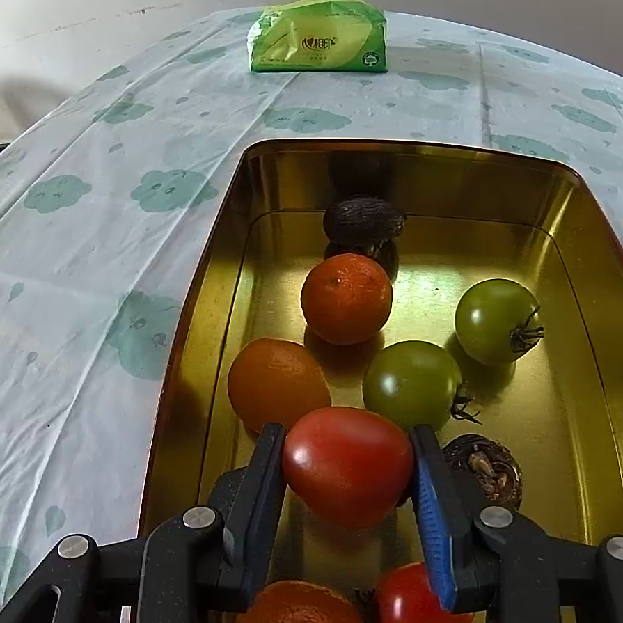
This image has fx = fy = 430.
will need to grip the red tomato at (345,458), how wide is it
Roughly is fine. Probably around 3 cm.
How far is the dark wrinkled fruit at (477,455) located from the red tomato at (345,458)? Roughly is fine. Around 6 cm.
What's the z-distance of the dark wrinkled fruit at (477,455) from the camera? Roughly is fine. I'd estimate 14 cm.
